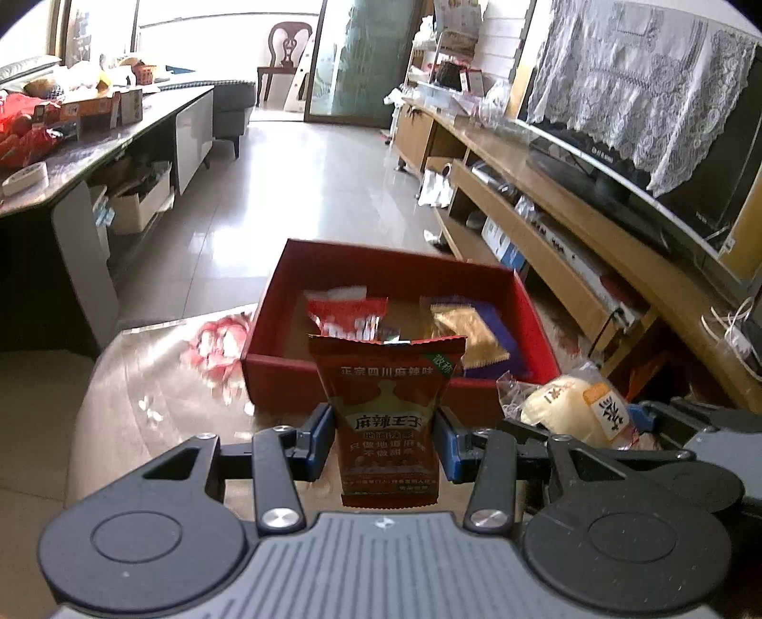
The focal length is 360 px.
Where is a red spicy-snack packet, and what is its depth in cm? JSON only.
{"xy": [355, 319], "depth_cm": 33.6}
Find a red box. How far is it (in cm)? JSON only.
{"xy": [279, 370], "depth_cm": 25.7}
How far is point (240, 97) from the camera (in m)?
1.243
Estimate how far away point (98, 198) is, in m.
0.480
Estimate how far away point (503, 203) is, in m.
0.703
